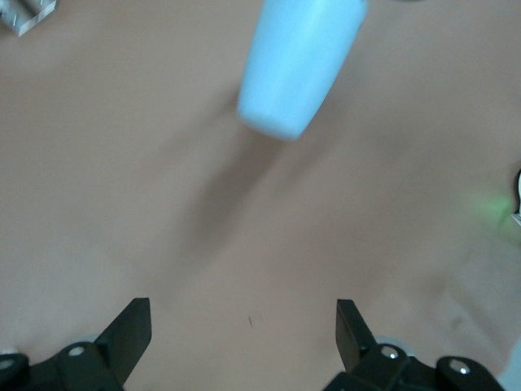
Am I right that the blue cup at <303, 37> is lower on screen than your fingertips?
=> no
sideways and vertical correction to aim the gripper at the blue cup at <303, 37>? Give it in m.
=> right: 0.045m; up: 0.191m
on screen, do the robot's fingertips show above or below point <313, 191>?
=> below
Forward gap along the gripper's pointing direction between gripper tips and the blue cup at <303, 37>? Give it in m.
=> 0.123m
